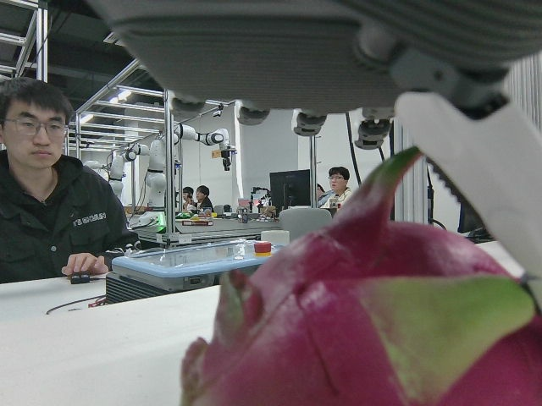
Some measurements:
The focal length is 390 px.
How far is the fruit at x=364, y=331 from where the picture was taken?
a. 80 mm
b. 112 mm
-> a
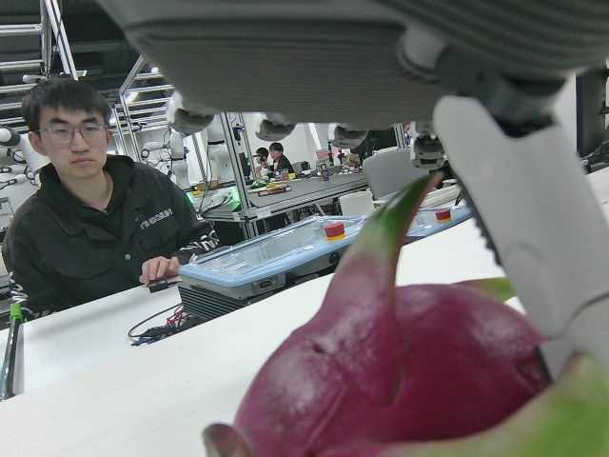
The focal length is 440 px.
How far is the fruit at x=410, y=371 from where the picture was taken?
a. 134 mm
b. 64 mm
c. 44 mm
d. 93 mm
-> d
